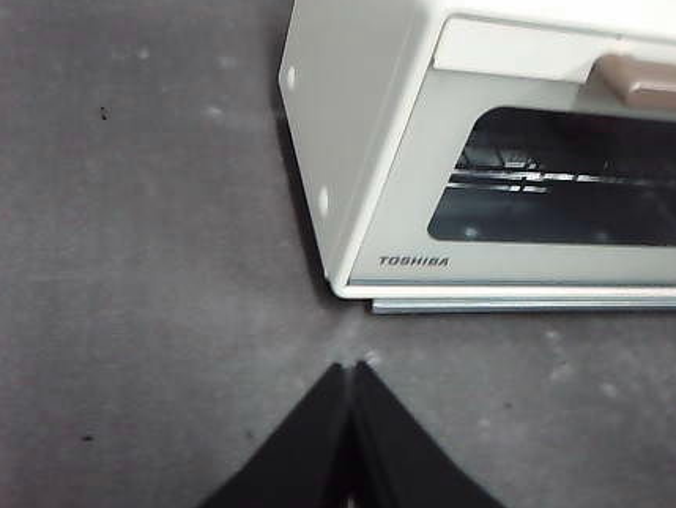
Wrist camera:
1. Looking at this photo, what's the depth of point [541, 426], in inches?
about 15.8 in
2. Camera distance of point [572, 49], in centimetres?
about 29.7 cm
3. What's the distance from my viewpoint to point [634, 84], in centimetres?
about 28.7 cm
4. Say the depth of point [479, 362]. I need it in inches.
about 16.7 in
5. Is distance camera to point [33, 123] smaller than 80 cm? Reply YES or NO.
YES
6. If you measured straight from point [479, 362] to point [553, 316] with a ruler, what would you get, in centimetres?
about 7.4 cm
